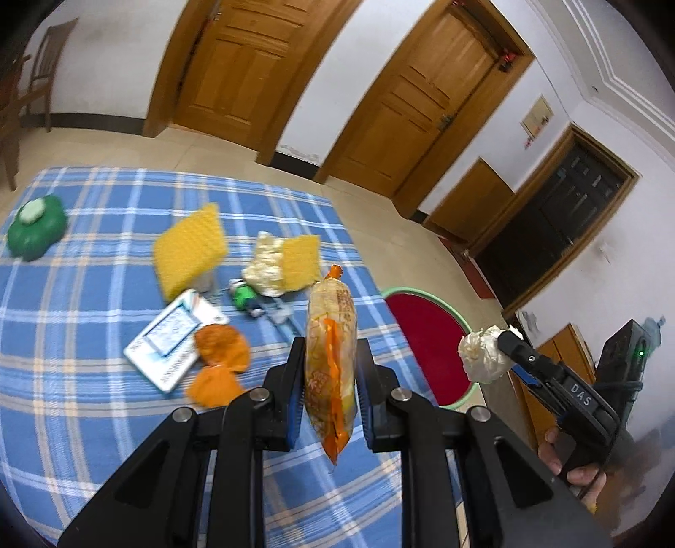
The estimated depth of point (x=372, y=75) from the camera is 1.28m.
The distance from point (x=480, y=313) to point (x=133, y=261) is 2.18m.
From the camera, point (x=415, y=210) is more distant than point (x=341, y=374) by 2.16m.
In this image, the depth of point (x=133, y=261) is roughly 0.21m.
The range from the camera to point (x=342, y=111) is 1.47m.
Point (x=480, y=313) is at a depth of 1.86m.
Point (x=302, y=269) sits 0.28m from the camera.
A straight line from point (x=341, y=374) to point (x=415, y=210) would be 2.38m long.
